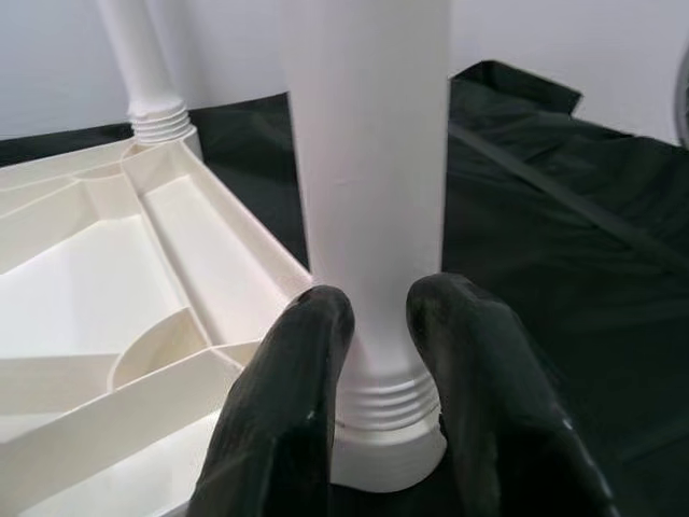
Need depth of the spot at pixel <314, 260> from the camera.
11.3 centimeters
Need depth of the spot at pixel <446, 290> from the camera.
9.0 centimeters
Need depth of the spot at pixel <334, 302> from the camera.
8.9 centimeters
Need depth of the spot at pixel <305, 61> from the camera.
9.1 centimeters
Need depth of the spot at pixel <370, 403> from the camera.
11.8 centimeters
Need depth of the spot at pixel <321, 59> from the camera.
8.9 centimeters
